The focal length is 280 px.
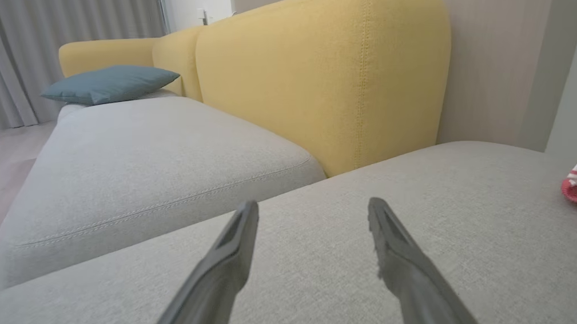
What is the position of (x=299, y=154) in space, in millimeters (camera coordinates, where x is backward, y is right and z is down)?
(-610, 26, -17)

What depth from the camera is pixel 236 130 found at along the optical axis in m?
0.750

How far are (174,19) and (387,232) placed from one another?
3.200 metres

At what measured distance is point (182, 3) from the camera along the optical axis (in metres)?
2.422

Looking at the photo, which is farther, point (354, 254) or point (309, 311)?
point (354, 254)

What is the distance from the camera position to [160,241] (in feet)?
0.953

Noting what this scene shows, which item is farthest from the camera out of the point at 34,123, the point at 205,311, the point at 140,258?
the point at 34,123

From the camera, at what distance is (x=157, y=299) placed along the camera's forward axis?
207 mm

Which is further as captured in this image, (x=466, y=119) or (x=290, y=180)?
(x=466, y=119)

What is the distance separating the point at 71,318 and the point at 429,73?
0.683 m

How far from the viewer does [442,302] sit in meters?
0.058

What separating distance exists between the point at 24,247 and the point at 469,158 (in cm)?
66.1

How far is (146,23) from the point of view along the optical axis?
3.133 metres

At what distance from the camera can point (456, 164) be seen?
41.0cm

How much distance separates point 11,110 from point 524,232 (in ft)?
12.449

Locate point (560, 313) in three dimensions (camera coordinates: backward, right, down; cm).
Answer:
(-15.7, 18.1, 10.0)

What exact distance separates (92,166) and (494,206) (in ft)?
2.112

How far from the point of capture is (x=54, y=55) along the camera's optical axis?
9.266 feet

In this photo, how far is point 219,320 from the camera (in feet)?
0.228

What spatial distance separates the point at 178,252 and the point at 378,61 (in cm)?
46.6

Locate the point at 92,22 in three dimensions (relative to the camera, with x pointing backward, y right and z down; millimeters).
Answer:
(-2910, -1904, -1366)

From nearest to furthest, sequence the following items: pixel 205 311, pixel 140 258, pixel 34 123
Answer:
pixel 205 311, pixel 140 258, pixel 34 123
